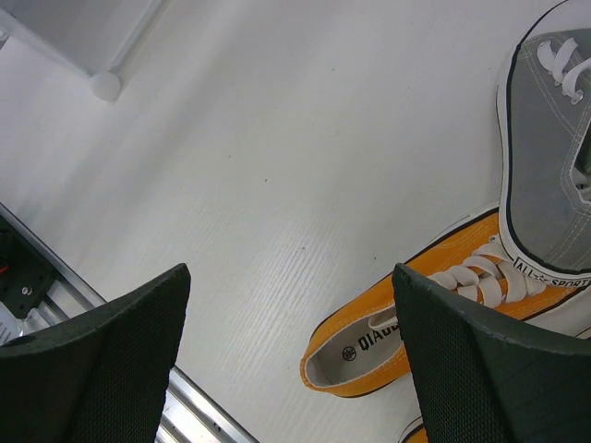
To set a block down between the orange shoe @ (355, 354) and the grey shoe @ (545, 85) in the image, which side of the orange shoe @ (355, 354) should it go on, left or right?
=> Right.
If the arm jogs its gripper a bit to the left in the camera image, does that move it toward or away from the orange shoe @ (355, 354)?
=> Away from.
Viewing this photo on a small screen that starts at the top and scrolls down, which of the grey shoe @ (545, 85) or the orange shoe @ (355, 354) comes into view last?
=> The orange shoe.
